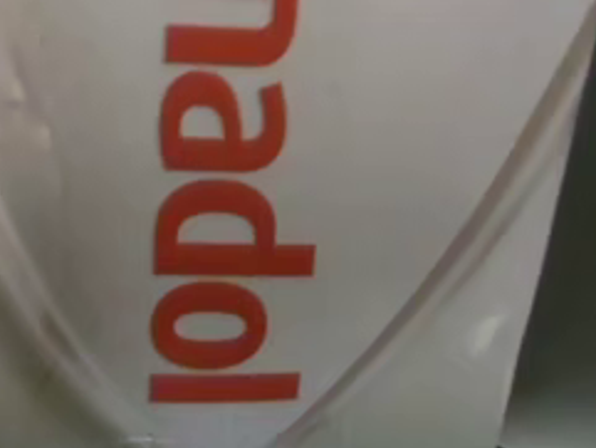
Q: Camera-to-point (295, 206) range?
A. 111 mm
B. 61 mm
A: B. 61 mm
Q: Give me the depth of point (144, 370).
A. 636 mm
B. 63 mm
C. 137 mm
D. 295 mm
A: B. 63 mm
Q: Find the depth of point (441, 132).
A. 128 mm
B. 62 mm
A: B. 62 mm
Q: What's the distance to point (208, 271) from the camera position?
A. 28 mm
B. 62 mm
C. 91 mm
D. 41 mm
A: B. 62 mm
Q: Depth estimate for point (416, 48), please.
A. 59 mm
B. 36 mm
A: A. 59 mm
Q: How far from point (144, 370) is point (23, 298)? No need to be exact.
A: 11 mm
